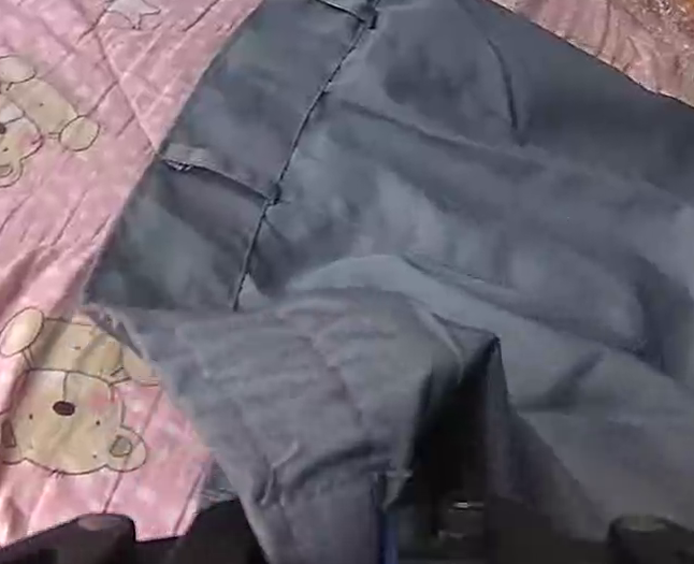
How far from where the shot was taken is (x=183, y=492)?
0.25 meters

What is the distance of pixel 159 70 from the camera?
343 millimetres

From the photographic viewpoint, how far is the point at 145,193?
305mm

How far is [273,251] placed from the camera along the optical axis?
1.021 feet

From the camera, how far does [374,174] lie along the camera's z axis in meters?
0.34

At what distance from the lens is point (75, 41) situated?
1.080ft

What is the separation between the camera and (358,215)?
329mm

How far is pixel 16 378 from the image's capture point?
0.24m

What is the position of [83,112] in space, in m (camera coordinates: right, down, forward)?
(-0.108, -0.069, 0.312)

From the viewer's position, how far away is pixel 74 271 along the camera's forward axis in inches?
10.76
